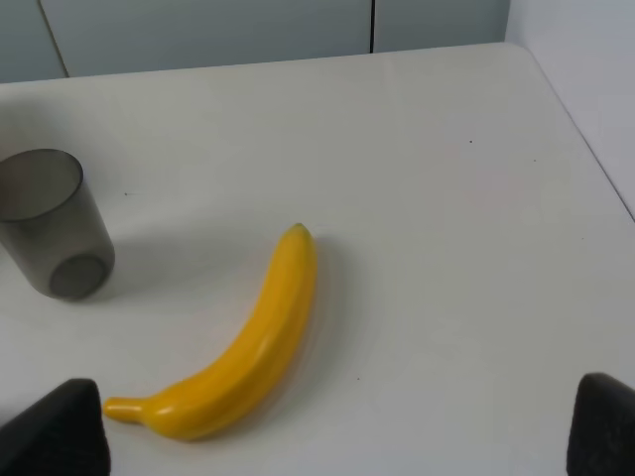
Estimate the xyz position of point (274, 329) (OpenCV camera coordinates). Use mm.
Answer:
(-27, 58, 394)

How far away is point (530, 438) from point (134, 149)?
420 mm

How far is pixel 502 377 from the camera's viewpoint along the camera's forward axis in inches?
15.98

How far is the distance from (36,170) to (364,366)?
0.269 m

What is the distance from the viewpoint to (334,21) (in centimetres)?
77.0

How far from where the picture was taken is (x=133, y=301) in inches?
17.87

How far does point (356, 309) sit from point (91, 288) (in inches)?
7.92

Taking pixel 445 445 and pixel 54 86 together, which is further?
pixel 54 86

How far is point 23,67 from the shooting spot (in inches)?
31.15

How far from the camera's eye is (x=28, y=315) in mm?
448

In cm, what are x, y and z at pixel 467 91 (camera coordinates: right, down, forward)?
(15.7, -15.5, 61.8)

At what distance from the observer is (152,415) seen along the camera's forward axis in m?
0.371

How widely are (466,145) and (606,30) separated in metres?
0.151

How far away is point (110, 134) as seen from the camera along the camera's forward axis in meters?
0.588

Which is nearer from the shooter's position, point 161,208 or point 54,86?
point 161,208

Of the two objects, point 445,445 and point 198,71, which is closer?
point 445,445

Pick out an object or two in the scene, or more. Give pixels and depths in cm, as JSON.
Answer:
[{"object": "grey translucent cup", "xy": [51, 223], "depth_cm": 39.3}, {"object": "yellow banana", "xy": [247, 343], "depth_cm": 38.8}]

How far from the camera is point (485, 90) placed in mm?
618
